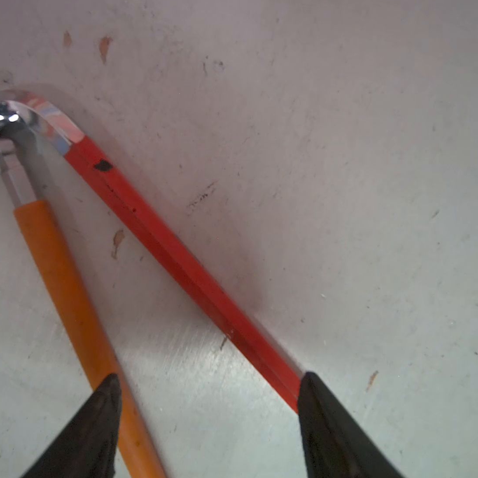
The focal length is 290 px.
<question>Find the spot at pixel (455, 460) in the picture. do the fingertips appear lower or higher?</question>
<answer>higher</answer>
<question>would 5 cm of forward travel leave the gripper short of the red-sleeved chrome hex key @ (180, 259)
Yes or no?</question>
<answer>no</answer>
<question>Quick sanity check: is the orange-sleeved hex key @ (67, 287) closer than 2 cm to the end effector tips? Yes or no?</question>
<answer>no</answer>
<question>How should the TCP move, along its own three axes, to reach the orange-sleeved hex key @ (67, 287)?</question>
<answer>4.9 cm left, then 2.3 cm up, then 2.3 cm forward</answer>
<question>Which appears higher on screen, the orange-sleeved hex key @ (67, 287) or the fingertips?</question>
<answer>the orange-sleeved hex key @ (67, 287)</answer>
